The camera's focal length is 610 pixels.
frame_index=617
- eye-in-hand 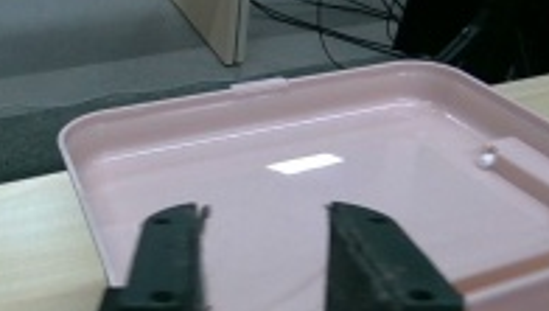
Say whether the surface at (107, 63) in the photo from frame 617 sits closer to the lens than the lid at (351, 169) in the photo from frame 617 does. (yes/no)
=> no
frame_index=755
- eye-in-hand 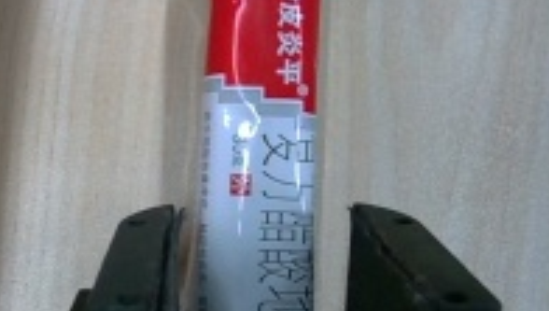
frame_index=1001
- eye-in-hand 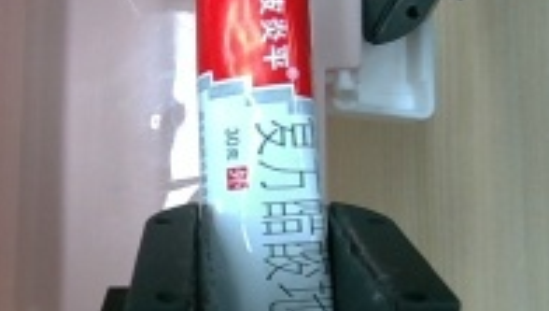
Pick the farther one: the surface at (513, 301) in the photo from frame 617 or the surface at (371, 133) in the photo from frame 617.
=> surface at (371, 133) in the photo from frame 617
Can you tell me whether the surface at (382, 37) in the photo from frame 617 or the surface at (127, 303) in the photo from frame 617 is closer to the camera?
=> surface at (127, 303) in the photo from frame 617
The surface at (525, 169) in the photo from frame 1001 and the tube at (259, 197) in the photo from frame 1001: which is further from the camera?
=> surface at (525, 169) in the photo from frame 1001
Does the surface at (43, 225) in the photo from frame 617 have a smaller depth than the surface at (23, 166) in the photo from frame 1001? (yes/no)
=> no
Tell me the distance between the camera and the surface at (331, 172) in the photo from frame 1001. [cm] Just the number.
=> 27.0
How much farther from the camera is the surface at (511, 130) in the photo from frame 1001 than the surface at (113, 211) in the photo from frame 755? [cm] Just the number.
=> 14.5
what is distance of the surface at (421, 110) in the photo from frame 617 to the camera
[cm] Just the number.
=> 37.8
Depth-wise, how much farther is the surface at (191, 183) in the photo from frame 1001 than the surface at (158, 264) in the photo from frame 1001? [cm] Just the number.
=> 19.7
